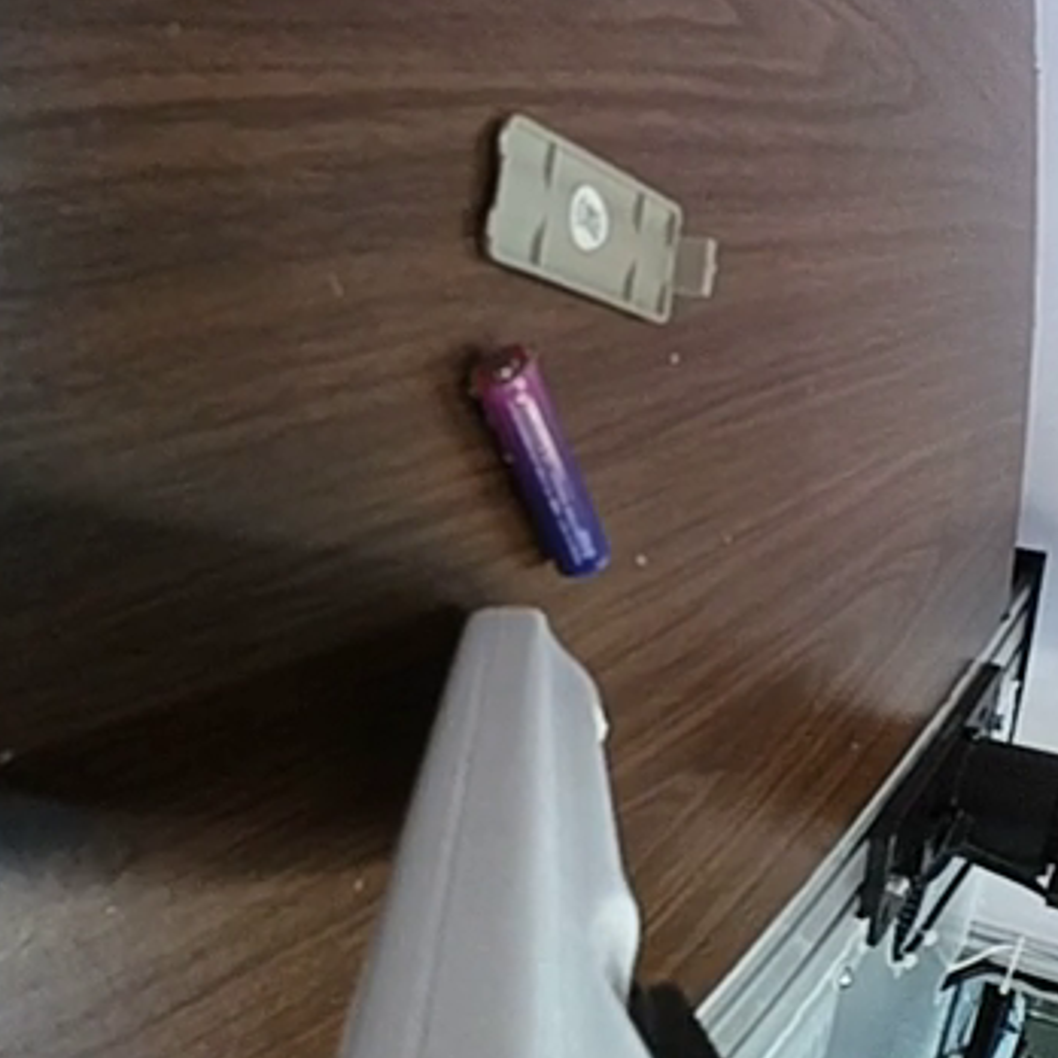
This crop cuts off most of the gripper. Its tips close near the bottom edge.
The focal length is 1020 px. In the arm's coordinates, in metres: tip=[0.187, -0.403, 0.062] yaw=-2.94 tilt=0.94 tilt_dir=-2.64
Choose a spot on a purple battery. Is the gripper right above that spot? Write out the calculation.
Purple battery: pixel (512, 393)
Going straight down, the gripper lands at: (187, 844)
Offset right in the image ≈ 0.058 m
Offset up in the image ≈ 0.056 m
Image right, in the arm's axes = (cos(yaw), sin(yaw)) = (cos(-2.94), sin(-2.94)) = (-0.980, -0.200)
Image up, in the arm's axes = (-sin(yaw), cos(yaw)) = (0.200, -0.980)
Move = offset right · image right + offset up · image up = 0.058 · (-0.980, -0.200) + 0.056 · (0.200, -0.980) = (-0.046, -0.066) m
New position = tip + move = (0.187, -0.403) + (-0.046, -0.066) = (0.141, -0.469) m
Length of the move = √((-0.046)² + (-0.066)²) = 0.080 m
Lined up (within 0.02 m)? 0.080 ≥ 0.02, so no
